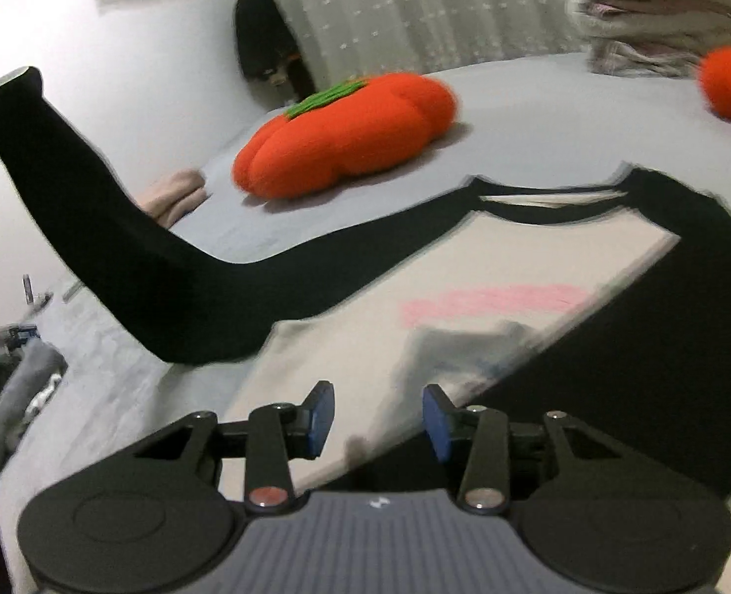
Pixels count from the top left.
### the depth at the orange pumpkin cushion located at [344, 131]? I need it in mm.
Around 427 mm.

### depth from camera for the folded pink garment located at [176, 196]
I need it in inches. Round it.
Approximately 27 in.

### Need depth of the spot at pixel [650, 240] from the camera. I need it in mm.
That's 198 mm.

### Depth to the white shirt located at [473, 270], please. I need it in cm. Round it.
24 cm, roughly.

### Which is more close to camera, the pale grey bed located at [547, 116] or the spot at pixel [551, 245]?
Should be the spot at pixel [551, 245].

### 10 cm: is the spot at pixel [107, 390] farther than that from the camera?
yep

